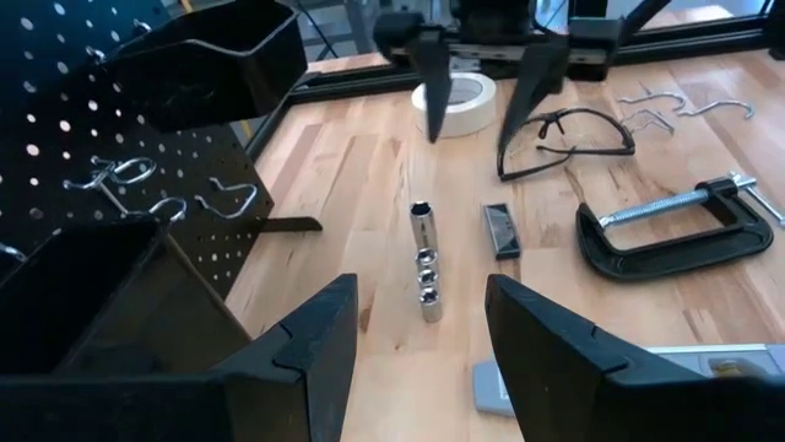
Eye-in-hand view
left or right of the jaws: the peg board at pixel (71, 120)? left
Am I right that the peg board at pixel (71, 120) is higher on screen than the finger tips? yes
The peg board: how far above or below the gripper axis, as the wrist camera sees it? up: 3.3 cm
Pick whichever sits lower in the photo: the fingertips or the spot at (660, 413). the spot at (660, 413)
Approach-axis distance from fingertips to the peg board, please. 15.6 cm
